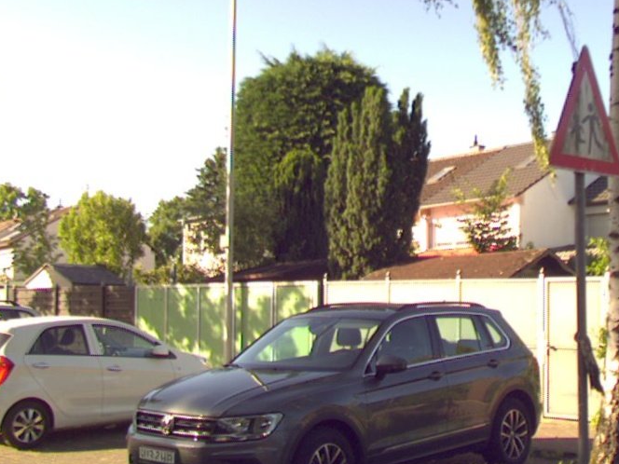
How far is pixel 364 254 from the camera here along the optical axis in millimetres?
15688

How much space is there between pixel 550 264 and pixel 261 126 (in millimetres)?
12193

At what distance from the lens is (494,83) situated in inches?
315

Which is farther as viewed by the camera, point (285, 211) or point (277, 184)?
point (277, 184)

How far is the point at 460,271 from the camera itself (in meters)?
13.9

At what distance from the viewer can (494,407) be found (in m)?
8.66

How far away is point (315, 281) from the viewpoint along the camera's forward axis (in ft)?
57.5

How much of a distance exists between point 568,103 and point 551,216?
2906 centimetres

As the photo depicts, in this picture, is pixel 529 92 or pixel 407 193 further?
pixel 407 193

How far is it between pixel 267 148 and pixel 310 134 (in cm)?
123

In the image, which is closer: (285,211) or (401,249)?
(401,249)

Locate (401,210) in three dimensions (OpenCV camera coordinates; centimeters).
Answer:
(156, -35, 1552)

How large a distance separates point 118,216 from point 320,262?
40.0ft

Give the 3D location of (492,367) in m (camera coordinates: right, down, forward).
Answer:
(1.74, 1.25, 8.64)

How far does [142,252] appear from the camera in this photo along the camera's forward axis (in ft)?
92.1

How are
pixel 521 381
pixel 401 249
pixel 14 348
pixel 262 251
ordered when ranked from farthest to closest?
pixel 262 251 > pixel 401 249 > pixel 14 348 > pixel 521 381

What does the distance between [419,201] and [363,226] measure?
107cm

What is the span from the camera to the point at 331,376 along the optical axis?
7.19 metres

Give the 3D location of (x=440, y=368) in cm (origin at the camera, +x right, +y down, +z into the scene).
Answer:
(115, 115, 794)

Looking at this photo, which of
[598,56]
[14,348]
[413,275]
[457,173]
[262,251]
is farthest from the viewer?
[262,251]

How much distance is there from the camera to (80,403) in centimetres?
1123

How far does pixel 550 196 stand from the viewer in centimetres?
3335

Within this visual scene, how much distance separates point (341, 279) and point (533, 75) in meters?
8.33
